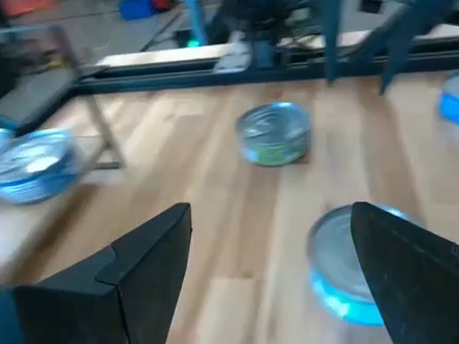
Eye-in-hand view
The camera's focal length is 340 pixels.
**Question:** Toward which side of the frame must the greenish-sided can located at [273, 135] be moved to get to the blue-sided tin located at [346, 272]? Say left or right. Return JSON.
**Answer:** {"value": "right"}

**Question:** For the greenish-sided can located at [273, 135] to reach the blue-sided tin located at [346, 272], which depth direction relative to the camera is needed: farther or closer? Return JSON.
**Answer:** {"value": "closer"}

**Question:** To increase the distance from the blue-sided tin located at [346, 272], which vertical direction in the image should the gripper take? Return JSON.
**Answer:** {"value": "up"}

